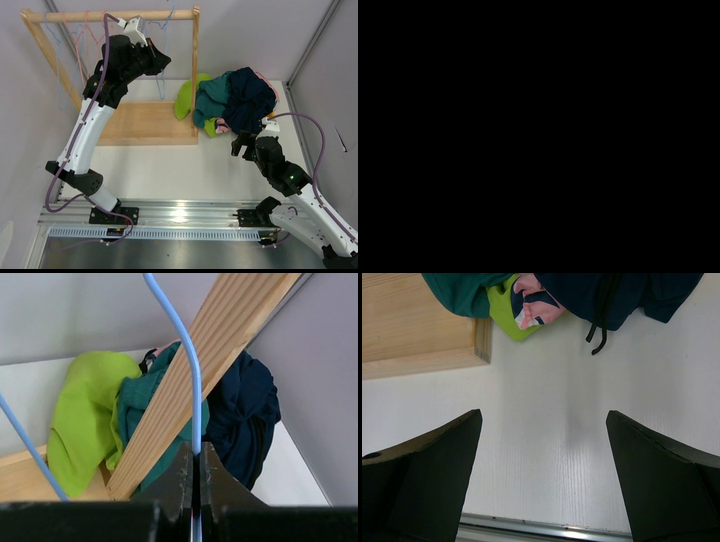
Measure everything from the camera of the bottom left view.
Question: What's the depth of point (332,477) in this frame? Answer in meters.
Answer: It's roughly 0.826m from the lens.

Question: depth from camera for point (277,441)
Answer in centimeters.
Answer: The camera is 81.4cm from point (277,441).

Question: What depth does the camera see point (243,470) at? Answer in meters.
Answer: Close to 0.575m.

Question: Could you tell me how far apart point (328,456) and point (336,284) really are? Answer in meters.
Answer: About 0.456m apart.

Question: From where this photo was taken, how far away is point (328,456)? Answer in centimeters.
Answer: 82.2cm, roughly.

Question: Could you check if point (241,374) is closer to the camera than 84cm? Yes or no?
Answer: yes

